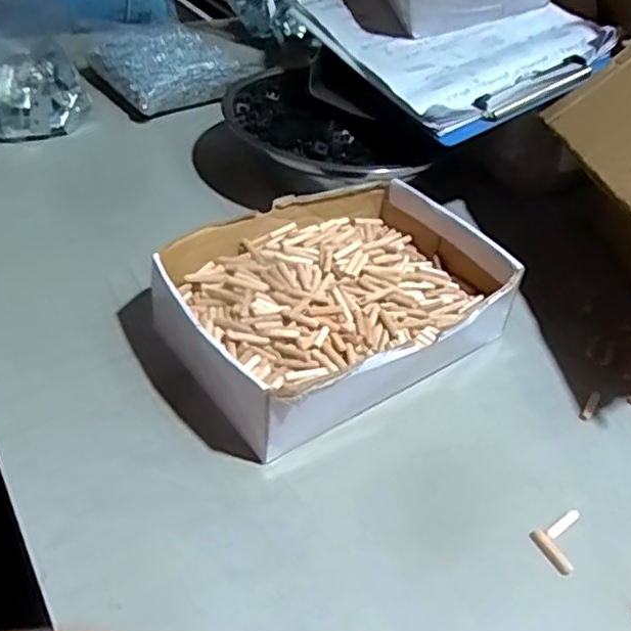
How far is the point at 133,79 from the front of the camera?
0.740 metres

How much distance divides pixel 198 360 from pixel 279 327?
61 mm

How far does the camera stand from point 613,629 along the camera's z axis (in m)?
0.359

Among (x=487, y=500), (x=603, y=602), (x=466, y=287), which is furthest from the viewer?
(x=466, y=287)

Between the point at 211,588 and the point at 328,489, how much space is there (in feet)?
0.293

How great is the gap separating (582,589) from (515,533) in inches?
1.79

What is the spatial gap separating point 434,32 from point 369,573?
515 mm

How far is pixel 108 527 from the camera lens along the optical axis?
0.387 metres

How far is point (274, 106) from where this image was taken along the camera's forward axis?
66.5 cm

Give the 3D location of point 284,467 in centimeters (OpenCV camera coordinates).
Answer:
(-1.9, 9.6, 42.4)

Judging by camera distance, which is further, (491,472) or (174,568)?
(491,472)

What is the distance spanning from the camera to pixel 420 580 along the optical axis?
372mm

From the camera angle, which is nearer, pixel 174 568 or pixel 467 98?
pixel 174 568

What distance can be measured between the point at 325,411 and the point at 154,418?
11.4 centimetres

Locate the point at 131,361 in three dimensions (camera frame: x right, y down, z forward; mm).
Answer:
(-132, 33, 484)

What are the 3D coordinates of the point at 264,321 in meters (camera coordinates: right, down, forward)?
(-0.037, 0.004, 0.478)

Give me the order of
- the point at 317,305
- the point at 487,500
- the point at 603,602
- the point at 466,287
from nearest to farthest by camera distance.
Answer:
1. the point at 603,602
2. the point at 487,500
3. the point at 317,305
4. the point at 466,287

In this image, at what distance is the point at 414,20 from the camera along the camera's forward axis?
25.46 inches

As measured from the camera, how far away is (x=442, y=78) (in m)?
0.607

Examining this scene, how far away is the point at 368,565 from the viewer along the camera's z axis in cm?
37.9

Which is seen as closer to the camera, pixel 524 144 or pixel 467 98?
pixel 467 98

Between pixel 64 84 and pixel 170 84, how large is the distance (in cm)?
11.2

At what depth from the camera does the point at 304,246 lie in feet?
1.774
